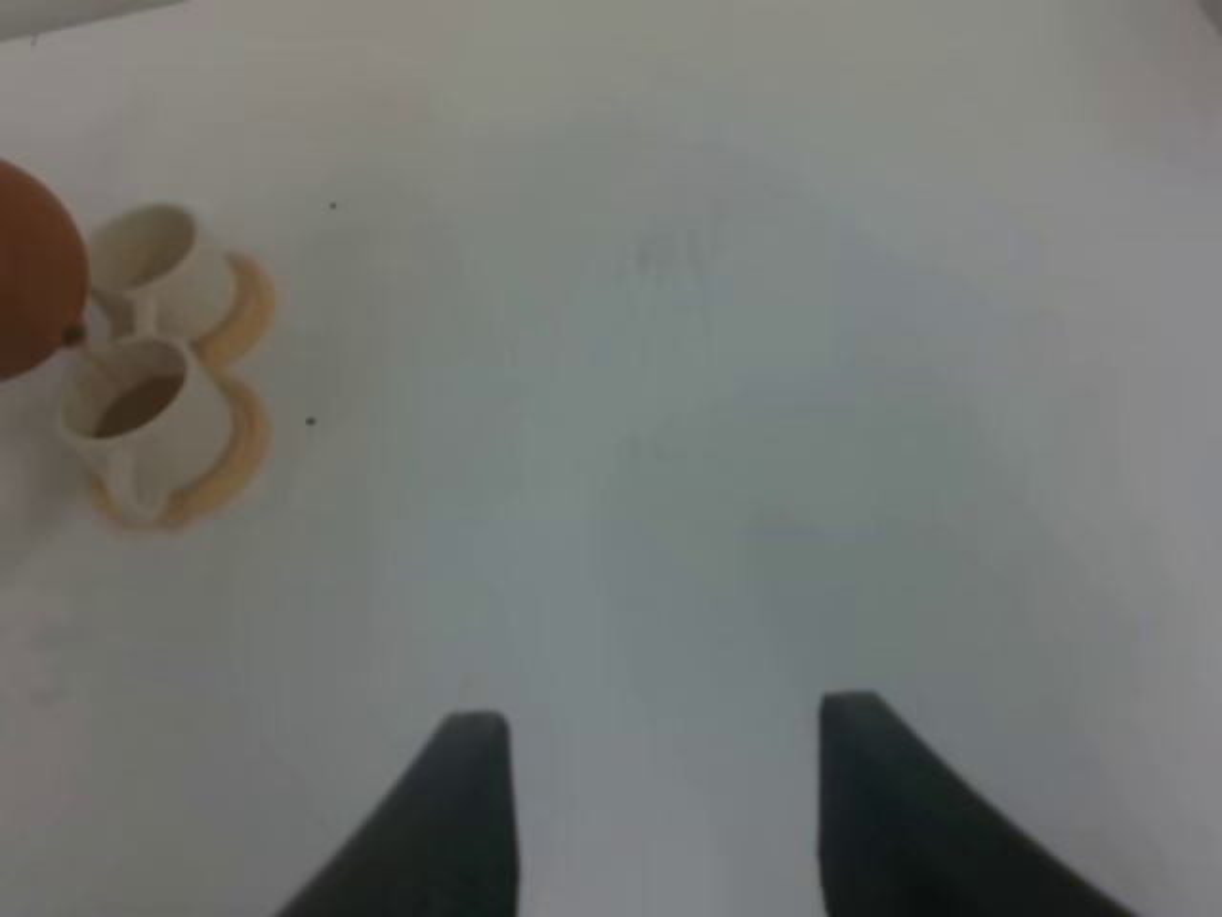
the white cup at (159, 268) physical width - 54 mm
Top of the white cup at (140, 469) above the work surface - 49 mm
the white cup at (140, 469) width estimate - 59 mm
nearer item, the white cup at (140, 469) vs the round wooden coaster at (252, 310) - the white cup
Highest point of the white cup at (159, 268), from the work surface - 62 mm
